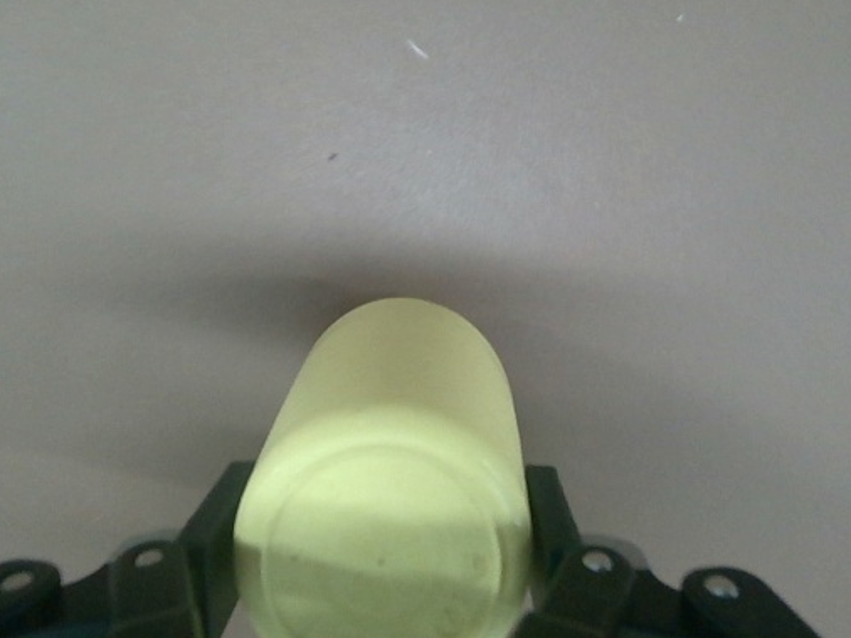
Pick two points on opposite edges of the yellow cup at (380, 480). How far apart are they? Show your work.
Physical span: about 5.2 cm
Edge pixels: (249, 480), (523, 480)
Span in the image = 523 - 249 = 274 px
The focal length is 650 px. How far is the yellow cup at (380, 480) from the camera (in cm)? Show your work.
Distance = focal length * physical span / span in the image = 650 * 5.2 / 274 = 12.3 cm
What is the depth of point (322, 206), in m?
0.229
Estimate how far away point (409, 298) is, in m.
0.210
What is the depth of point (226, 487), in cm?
14.2
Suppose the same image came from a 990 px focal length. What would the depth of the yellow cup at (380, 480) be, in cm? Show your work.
Distance = focal length * physical span / span in the image = 990 * 5.2 / 274 = 18.8 cm
